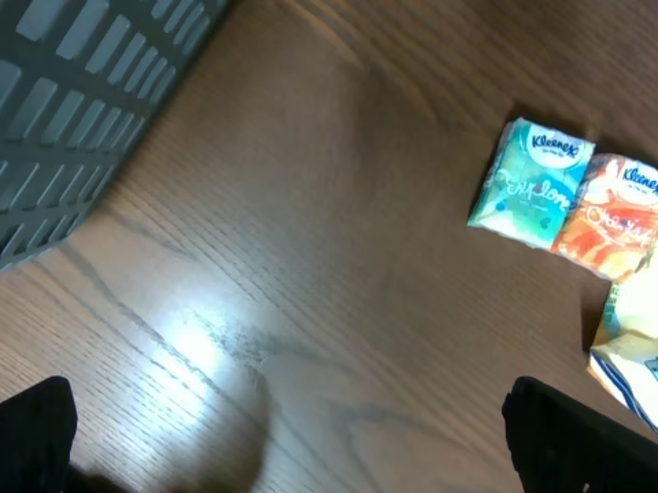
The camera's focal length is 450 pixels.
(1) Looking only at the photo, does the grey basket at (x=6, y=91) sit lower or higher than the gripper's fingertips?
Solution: higher
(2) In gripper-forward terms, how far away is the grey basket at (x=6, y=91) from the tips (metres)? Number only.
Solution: 0.092
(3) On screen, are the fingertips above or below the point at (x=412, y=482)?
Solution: above
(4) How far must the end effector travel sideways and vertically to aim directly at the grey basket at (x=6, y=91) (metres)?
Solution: left by 0.097 and up by 0.054
